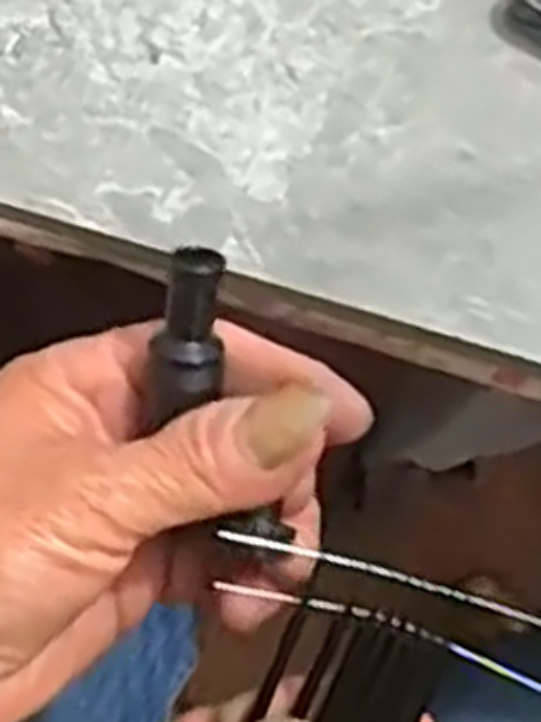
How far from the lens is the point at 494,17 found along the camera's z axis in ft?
1.422

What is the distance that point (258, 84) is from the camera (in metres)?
0.415

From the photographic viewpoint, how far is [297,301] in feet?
1.292

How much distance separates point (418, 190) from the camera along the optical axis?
404 mm

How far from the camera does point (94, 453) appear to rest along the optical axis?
0.278m

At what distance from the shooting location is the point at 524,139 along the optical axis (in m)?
0.414

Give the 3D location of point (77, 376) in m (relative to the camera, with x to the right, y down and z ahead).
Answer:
(-0.046, 0.004, 0.301)

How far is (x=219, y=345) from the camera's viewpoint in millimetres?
297

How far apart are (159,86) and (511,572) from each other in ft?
2.867

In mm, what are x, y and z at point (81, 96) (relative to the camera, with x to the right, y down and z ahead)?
(-62, -86, 408)

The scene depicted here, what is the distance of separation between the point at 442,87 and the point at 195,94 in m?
0.080

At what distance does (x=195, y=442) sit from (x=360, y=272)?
0.407 ft

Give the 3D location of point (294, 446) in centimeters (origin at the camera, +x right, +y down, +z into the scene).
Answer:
(0.5, 1.8, 27.8)

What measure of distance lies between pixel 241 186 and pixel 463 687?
0.293 meters

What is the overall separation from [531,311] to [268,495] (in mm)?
137

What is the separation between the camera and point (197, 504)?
0.284 m

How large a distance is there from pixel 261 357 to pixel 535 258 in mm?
128

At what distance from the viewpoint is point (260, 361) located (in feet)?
0.991
